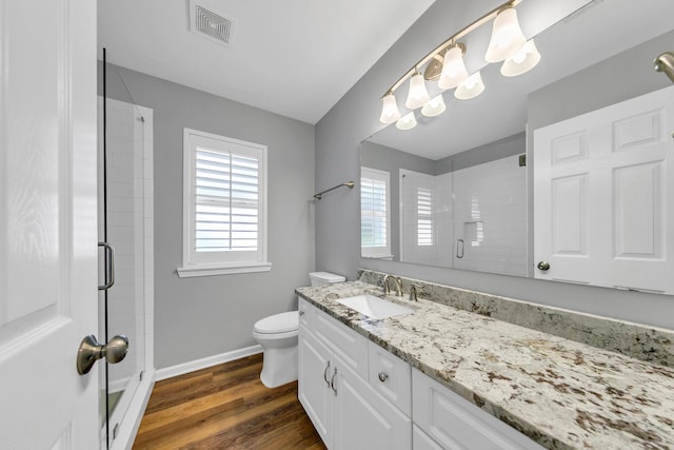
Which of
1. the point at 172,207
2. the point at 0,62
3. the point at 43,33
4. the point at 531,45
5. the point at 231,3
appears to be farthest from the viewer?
the point at 172,207

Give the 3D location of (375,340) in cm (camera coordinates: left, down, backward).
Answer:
(-14, 42, -89)

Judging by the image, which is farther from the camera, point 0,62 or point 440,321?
point 440,321

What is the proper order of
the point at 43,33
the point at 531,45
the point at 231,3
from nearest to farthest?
1. the point at 43,33
2. the point at 531,45
3. the point at 231,3

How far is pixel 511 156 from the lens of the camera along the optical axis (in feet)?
3.49

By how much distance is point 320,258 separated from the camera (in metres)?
2.61

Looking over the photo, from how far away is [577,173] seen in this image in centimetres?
86

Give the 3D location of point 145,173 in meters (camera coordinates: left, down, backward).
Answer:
(1.51, -0.41, -1.93)

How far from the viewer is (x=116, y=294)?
1511 millimetres

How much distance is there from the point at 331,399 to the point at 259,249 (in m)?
1.54

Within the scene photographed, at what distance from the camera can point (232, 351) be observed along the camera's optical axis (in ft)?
7.34

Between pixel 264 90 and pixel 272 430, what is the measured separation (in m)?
2.51

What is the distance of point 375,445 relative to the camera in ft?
2.92

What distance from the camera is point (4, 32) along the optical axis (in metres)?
0.30

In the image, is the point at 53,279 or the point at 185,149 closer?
the point at 53,279

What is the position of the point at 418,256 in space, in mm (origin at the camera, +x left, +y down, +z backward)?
(-505, 196, -1518)

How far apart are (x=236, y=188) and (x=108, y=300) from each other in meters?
1.26

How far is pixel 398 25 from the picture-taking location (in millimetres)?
1545

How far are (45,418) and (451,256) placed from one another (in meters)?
1.42

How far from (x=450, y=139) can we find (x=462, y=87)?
25cm

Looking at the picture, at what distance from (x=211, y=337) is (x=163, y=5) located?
2.37m

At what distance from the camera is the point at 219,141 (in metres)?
2.23
